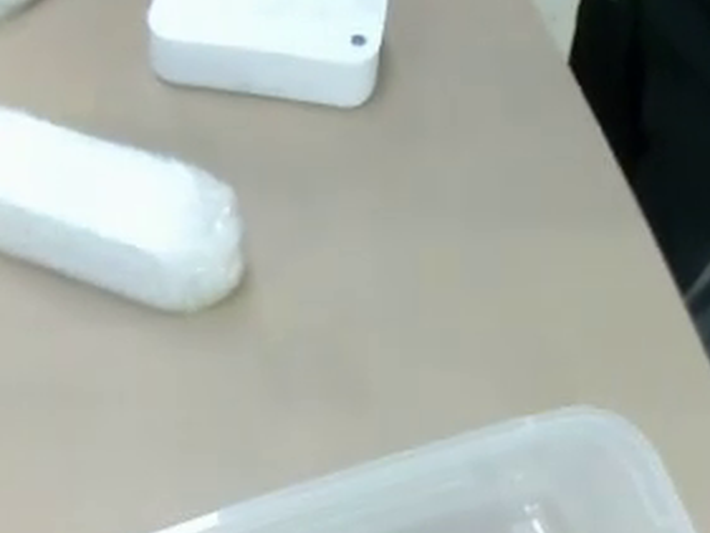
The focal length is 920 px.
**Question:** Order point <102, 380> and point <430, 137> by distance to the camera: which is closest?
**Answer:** point <102, 380>

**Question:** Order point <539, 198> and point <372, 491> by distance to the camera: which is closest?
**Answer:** point <372, 491>

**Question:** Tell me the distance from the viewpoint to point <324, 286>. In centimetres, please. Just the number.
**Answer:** 50.5

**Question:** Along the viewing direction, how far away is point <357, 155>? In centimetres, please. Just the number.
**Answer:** 54.2

